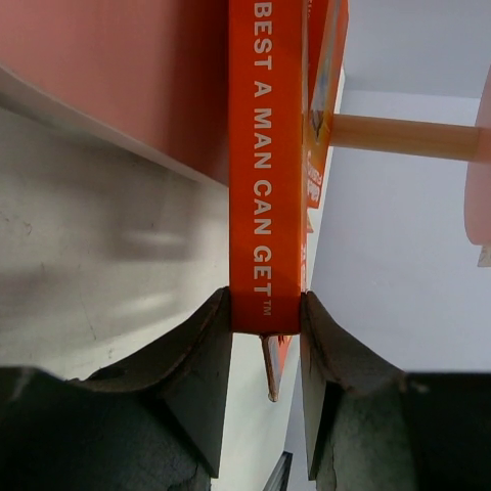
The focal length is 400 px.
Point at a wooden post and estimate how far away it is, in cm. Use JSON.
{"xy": [453, 142], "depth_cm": 33.3}
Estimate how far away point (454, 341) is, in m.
0.729
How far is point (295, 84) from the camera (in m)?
0.129
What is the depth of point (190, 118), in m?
0.176
